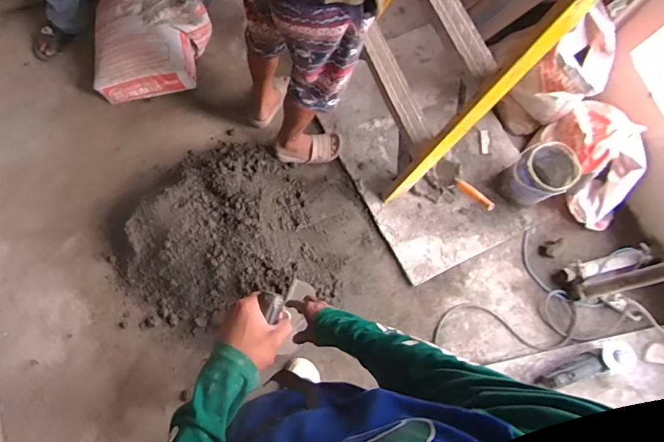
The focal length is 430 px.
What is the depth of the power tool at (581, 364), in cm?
144.5
